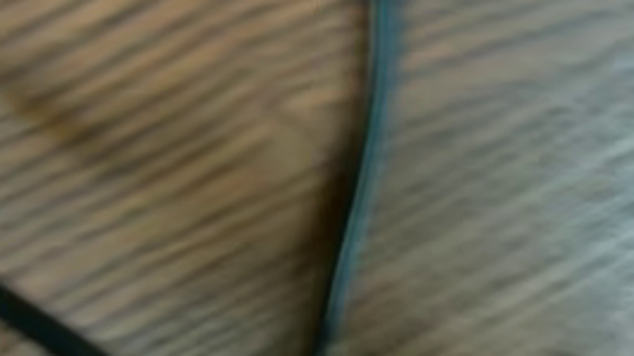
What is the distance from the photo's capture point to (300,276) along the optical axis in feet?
0.324

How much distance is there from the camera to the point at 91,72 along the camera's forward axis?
8.8cm

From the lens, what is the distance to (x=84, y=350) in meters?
0.095

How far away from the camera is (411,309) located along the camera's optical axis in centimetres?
10.3

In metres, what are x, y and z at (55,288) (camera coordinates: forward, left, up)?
(0.093, 0.032, -0.014)

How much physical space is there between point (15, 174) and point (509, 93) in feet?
0.201

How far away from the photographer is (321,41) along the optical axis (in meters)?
0.092

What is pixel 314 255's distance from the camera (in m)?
0.099

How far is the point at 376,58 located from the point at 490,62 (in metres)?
0.015

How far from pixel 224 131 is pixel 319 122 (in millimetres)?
12

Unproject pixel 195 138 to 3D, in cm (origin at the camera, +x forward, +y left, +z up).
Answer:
(9.2, 1.4, 0.5)

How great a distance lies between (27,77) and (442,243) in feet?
0.181

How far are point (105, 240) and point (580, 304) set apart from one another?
6.5cm

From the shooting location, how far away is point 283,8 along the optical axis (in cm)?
9.1

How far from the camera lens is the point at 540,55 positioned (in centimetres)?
9.8

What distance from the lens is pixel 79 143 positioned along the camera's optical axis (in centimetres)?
9.0

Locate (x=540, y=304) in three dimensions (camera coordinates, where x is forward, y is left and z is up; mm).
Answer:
(107, -31, -18)
